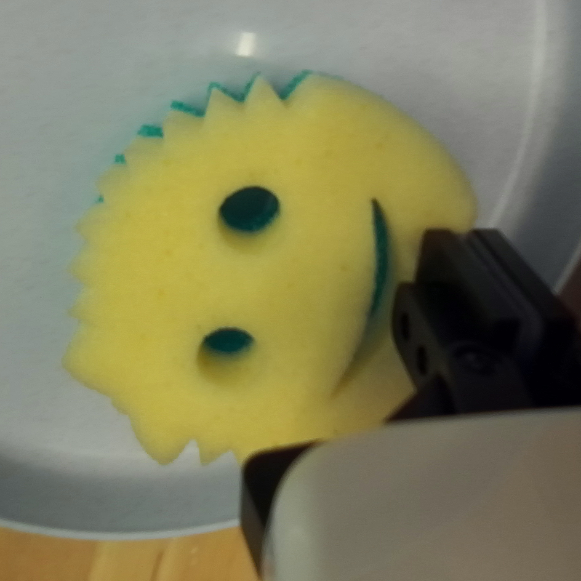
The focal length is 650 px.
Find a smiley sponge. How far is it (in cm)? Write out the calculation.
Pixel: (277, 194)
Edges: (195, 440), (329, 77)
Size in the image = √((329 - 195)² + (440 - 77)²) = 387 px
Physical size ≈ 9.5 cm
Distance = focal length × physical size / size in the image = 650 × 9.5 / 387 = 16.0 cm
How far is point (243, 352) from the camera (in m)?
0.175
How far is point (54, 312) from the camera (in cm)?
19.6
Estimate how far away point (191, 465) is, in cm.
22.4
